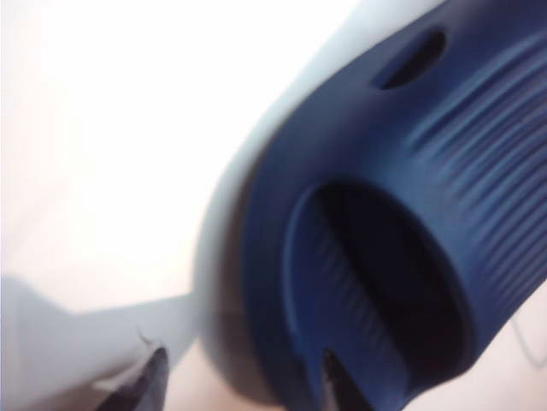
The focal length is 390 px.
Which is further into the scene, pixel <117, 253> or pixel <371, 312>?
pixel <371, 312>
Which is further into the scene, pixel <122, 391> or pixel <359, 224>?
pixel <359, 224>
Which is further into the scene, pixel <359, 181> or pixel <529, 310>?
pixel <529, 310>
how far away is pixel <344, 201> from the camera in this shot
12.0 cm
